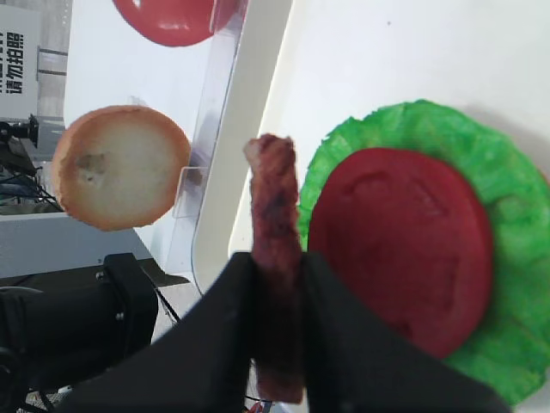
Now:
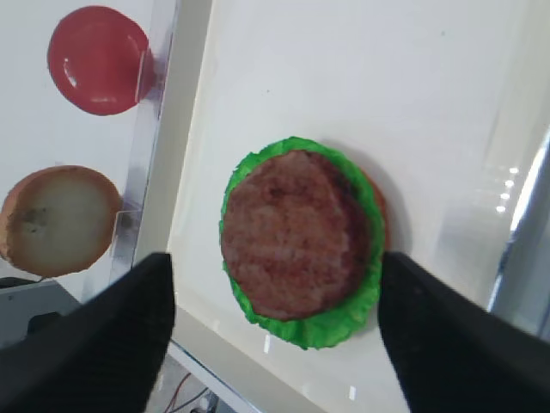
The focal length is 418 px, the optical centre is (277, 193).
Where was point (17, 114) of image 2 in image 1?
[102, 39]
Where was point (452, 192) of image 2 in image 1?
out of view
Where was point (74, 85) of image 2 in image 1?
[137, 5]
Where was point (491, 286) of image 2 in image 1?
out of view
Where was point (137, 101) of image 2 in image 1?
[212, 31]
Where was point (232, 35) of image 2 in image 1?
out of view
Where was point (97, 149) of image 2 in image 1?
[173, 86]
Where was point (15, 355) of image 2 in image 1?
on the gripper
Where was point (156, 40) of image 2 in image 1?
out of view
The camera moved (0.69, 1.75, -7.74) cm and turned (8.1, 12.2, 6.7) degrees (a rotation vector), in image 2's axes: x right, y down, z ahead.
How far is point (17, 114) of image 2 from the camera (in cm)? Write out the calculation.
In image 1: (102, 39)
Lens distortion: small
Without the rotation = (102, 39) rotated by (-8.1, -12.2, -6.7) degrees = (-20, 117)
Shift in x = -20 - 17 = -37 px
Pixels from centre = -20 - 277 = -297 px
Depth = (focal length × move right - pixels from centre × move ahead) / shift = (418 × 0.69 - (-297) × (-7.74)) / (-37) = (288.42 - 2298.78) / (-37) = -2010.36 / (-37) = 54.3 cm
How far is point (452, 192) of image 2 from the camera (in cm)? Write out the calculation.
In image 1: out of view, so can't triangulate
Depth ≈ 21.4 cm
